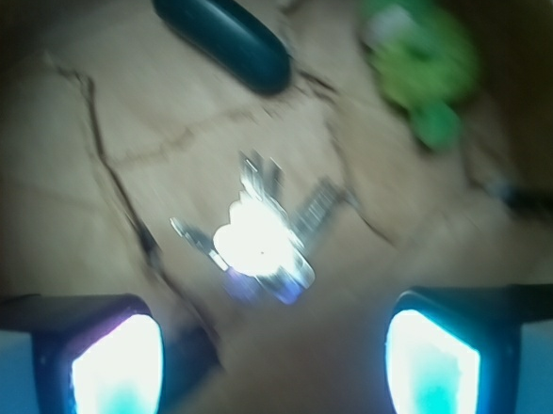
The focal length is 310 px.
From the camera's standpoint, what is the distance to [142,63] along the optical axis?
0.14m

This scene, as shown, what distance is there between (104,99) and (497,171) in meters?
0.18

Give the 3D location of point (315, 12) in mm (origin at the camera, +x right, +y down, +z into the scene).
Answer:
(19, -97, 151)

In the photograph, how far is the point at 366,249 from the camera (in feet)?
0.50

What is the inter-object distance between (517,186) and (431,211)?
0.125 feet

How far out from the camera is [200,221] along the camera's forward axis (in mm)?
143

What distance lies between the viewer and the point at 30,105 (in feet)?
0.43

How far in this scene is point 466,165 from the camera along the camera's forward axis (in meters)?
0.15

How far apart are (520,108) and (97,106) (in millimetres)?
185

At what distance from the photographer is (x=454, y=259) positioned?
0.14 m

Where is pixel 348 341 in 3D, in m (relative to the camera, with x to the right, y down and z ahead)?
(0.034, 0.064, 0.147)

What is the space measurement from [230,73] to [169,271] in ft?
0.32

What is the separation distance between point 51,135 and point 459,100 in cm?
18.3

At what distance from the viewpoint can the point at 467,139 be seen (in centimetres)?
14.4

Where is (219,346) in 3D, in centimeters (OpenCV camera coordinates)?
(-2.6, 6.4, 13.9)

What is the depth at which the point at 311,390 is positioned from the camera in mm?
143

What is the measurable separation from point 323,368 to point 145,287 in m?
0.09

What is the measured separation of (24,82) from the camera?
13.1 centimetres
